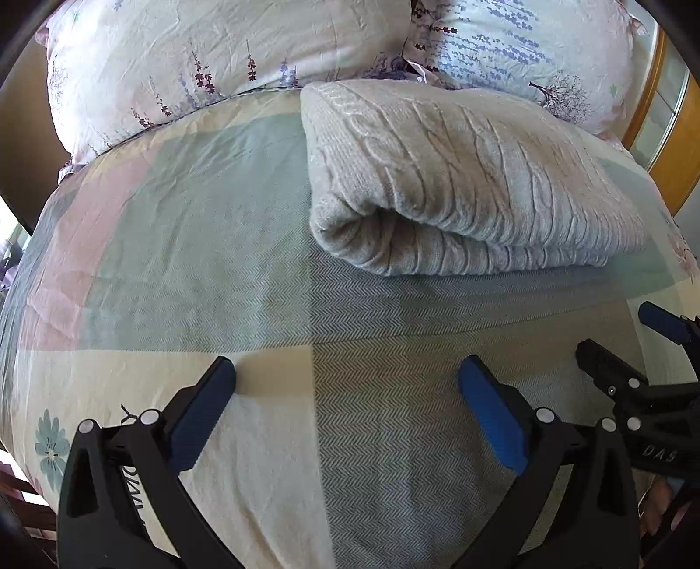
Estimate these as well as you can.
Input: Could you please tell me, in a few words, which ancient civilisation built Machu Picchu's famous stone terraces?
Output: The Inca civilisation
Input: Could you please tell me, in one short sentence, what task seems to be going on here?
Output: A gripper seems to be folding or handling a knitted item on a bed.
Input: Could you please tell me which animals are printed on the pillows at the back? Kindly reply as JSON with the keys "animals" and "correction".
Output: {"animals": null, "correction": "The pillows are printed with flowers and plants, not animals."}
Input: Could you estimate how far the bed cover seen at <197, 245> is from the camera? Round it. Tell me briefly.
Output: 11 cm, roughly.
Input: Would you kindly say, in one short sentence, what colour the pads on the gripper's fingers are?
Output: The pads on the gripper's fingers are blue.
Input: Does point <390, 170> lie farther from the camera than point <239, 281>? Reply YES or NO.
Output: NO.
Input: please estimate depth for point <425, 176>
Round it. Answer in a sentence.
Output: It's about 7 cm away.
